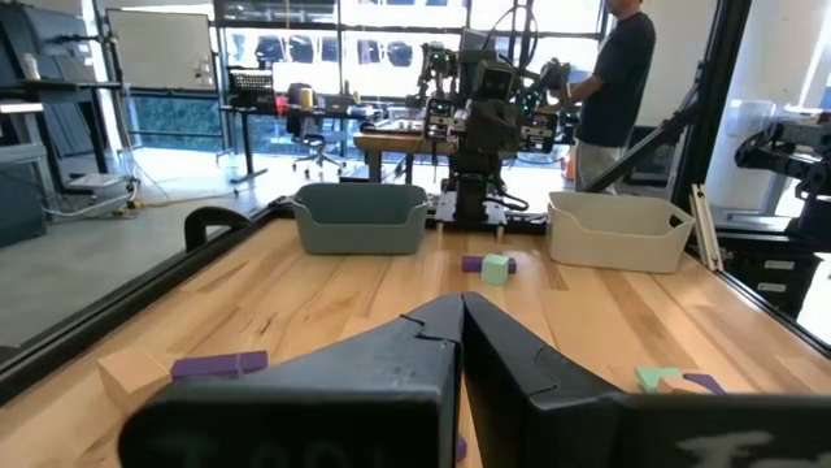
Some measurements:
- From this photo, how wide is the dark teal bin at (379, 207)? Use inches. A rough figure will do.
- 7 in.
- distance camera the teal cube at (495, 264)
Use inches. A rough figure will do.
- 22 in.
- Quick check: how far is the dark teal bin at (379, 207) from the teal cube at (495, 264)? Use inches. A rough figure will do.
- 10 in.
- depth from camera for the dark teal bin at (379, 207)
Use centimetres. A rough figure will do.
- 72 cm.
